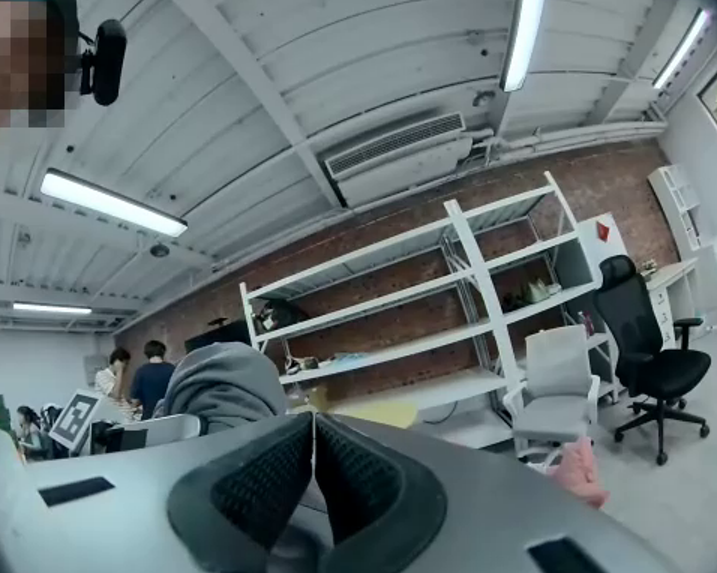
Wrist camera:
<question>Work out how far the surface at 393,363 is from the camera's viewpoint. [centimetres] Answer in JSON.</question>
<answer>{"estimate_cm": 232.2}</answer>
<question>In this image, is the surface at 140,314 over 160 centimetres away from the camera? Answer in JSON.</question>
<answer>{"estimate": true}</answer>
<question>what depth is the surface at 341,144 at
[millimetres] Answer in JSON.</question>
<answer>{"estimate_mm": 2001}</answer>
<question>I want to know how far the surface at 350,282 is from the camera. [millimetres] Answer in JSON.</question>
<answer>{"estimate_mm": 2525}</answer>
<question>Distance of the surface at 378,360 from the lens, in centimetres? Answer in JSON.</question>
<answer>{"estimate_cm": 172.5}</answer>
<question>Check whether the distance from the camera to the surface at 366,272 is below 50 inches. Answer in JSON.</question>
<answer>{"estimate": false}</answer>
